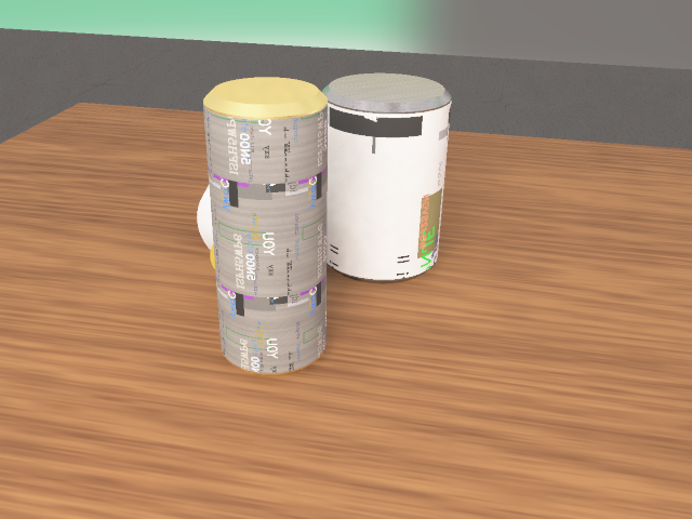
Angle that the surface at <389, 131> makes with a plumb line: 0°
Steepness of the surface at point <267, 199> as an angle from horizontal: 90°
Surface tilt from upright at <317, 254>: 0°
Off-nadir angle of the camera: 62°
